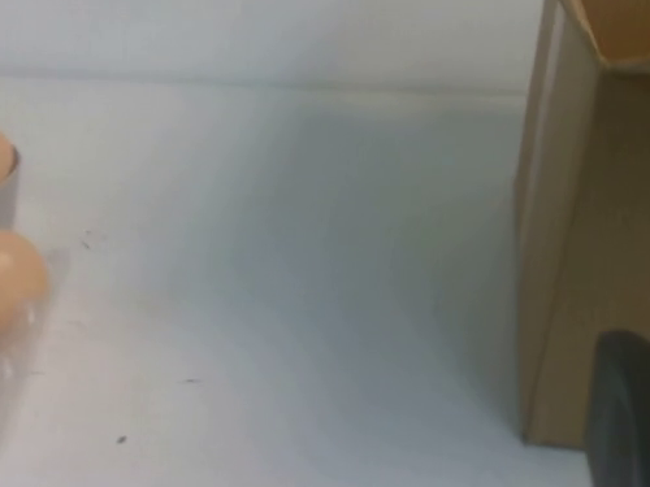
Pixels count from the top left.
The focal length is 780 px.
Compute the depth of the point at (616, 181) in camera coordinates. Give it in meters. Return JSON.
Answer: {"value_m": 0.271}
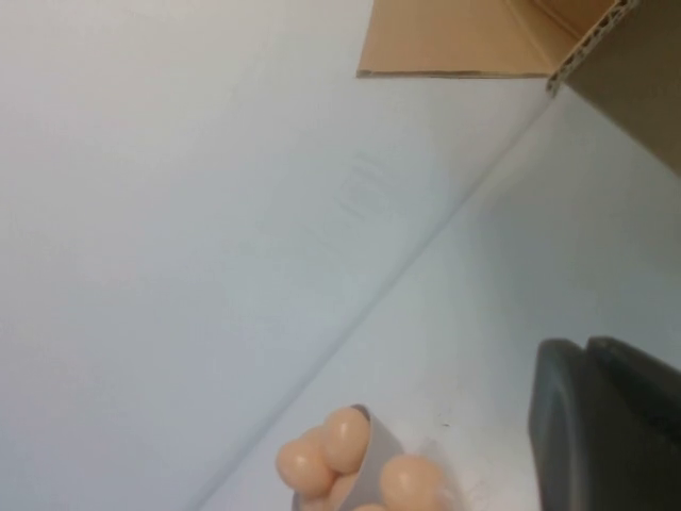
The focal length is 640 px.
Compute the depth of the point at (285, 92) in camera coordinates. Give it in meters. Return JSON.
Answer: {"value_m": 0.681}
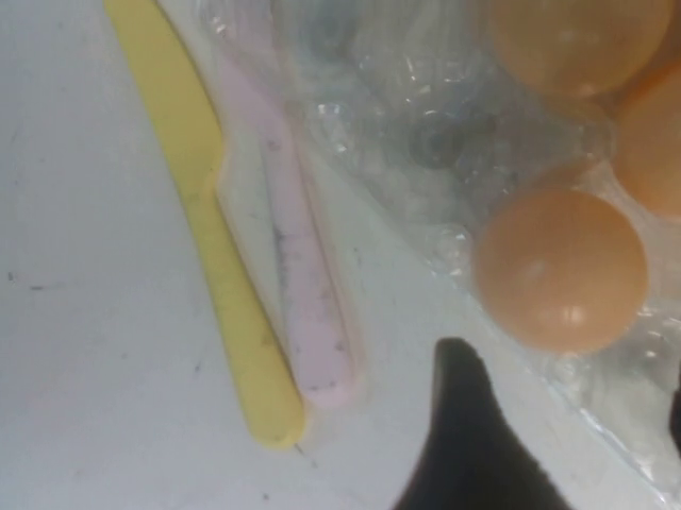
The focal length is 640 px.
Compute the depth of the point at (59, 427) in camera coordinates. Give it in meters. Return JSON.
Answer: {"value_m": 0.260}
